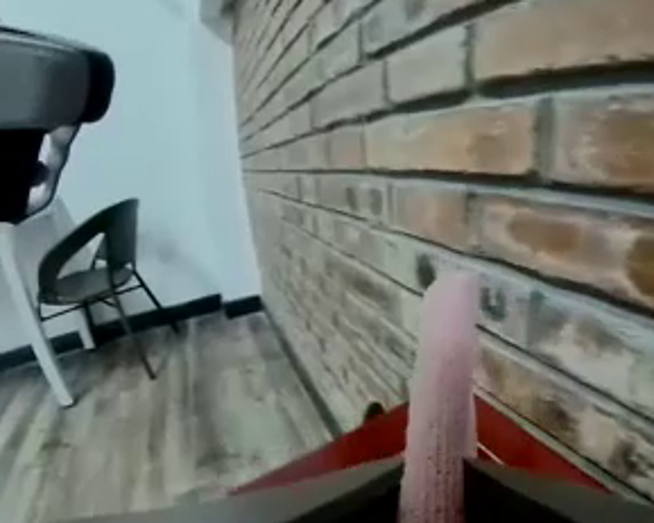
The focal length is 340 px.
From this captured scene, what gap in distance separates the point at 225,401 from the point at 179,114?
1.293 metres

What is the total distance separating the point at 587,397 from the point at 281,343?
1.383 metres

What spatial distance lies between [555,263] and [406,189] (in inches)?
6.79

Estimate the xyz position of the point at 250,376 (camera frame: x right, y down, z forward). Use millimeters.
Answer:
(-303, 427, 1291)

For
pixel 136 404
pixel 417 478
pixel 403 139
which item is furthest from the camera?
pixel 136 404

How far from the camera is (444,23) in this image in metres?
0.223

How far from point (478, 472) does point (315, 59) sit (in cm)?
55.9

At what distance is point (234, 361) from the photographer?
141.8 centimetres

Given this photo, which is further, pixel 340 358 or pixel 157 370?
pixel 157 370

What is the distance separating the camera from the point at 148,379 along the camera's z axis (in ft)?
4.517

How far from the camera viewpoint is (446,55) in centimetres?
22.7

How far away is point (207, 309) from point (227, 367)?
59.9 cm

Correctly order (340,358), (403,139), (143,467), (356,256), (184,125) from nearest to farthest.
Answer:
(403,139) < (356,256) < (340,358) < (143,467) < (184,125)

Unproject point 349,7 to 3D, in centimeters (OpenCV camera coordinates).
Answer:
(0.9, -29.9, 36.6)

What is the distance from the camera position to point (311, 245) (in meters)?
0.688

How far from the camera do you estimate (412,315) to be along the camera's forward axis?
1.141 feet

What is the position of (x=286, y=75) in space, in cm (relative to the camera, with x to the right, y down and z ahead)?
(-9.5, -36.7, 67.0)

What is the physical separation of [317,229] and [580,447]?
524mm

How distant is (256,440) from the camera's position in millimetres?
956

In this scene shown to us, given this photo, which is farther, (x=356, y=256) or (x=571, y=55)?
(x=356, y=256)

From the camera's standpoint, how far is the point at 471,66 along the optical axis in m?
0.205

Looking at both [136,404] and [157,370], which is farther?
[157,370]

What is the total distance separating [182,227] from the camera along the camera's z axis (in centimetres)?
176.7
